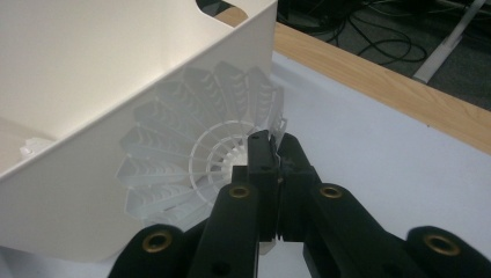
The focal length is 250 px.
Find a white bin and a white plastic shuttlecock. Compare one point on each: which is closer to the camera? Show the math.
White bin: pixel (87, 50), depth ≈ 26.8 cm
White plastic shuttlecock: pixel (184, 143), depth ≈ 16.0 cm
Depths: 16.0 < 26.8
Closer to the camera: white plastic shuttlecock
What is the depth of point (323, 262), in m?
0.06
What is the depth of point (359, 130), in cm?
29.3
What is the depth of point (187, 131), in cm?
15.8
